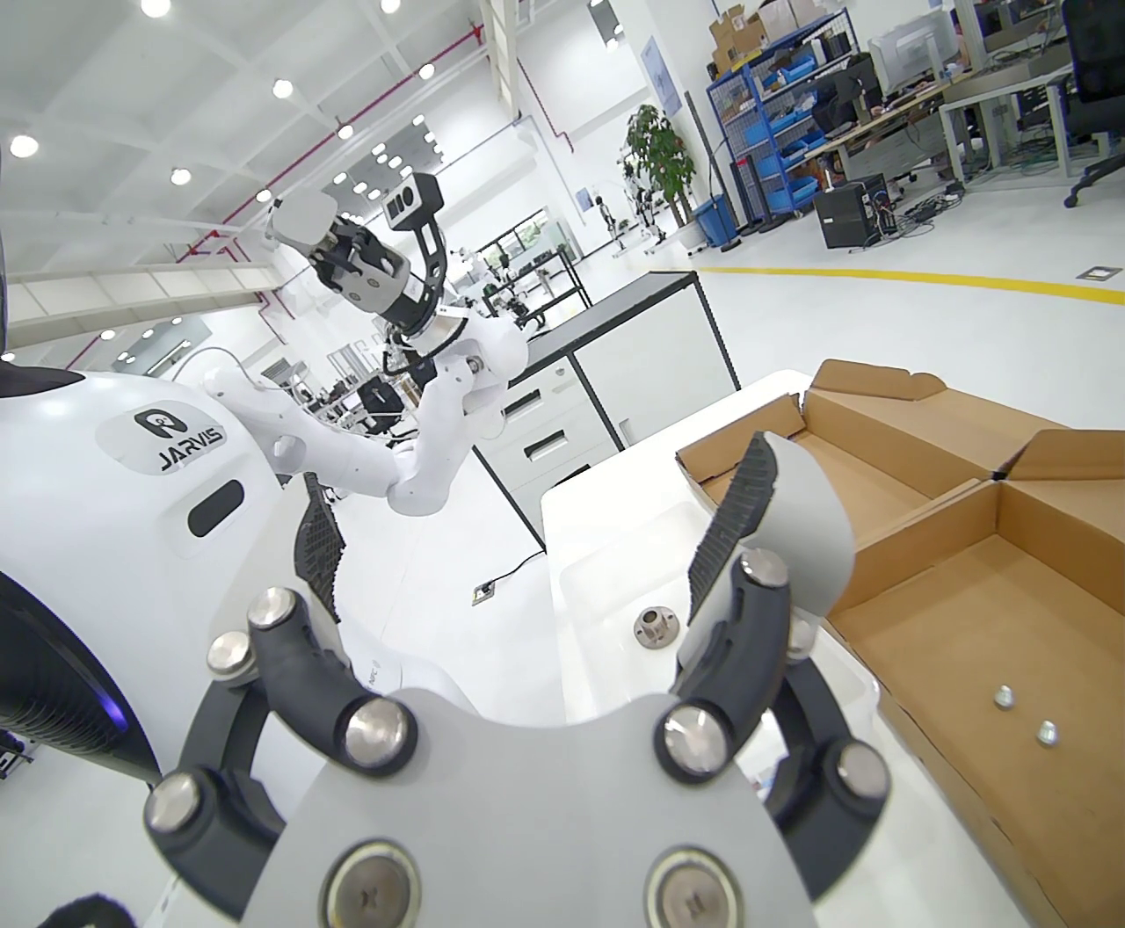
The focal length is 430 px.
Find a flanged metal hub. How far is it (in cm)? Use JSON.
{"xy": [655, 626], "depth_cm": 49.8}
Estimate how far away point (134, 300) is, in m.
4.946
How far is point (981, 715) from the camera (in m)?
0.287
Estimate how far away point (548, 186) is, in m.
5.951
